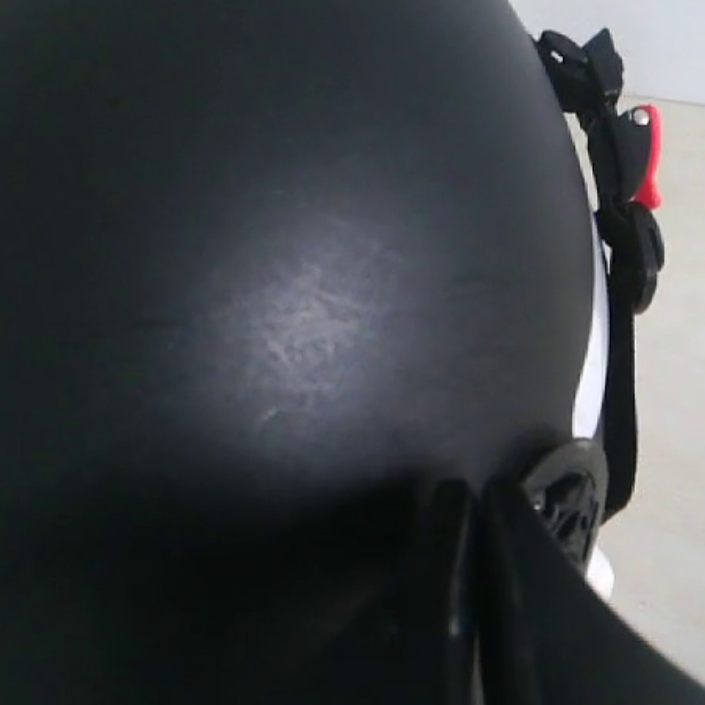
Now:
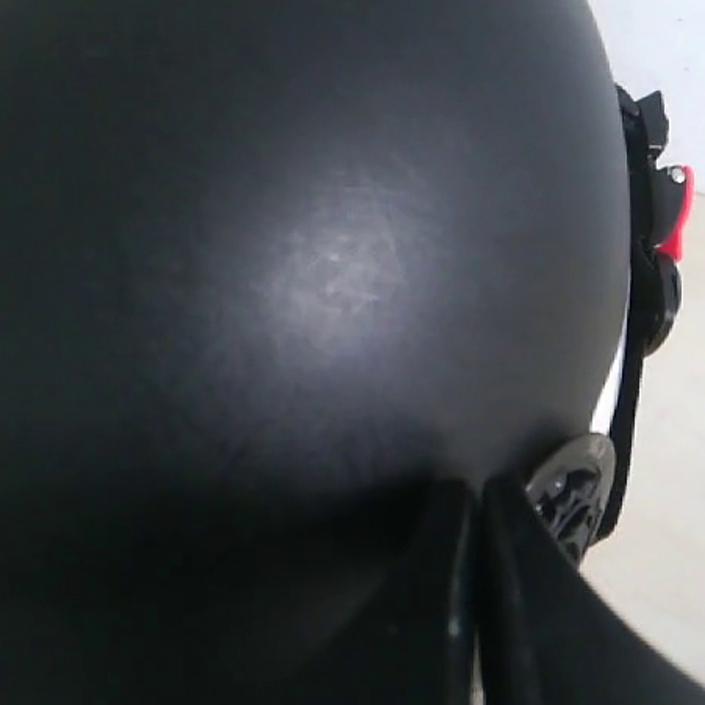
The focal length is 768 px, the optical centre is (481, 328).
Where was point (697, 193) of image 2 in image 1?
[684, 102]
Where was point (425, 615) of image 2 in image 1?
on the gripper
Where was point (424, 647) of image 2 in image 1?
on the gripper
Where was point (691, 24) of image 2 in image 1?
out of view
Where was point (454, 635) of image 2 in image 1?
on the gripper
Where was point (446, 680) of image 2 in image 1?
on the gripper
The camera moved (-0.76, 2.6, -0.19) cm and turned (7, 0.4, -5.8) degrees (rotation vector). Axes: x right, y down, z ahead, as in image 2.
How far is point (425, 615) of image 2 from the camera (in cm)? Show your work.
In image 1: it moves with the camera, so can't triangulate
Depth ≈ 7.8 cm
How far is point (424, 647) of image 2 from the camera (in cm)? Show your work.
In image 1: it moves with the camera, so can't triangulate
Depth ≈ 7.2 cm
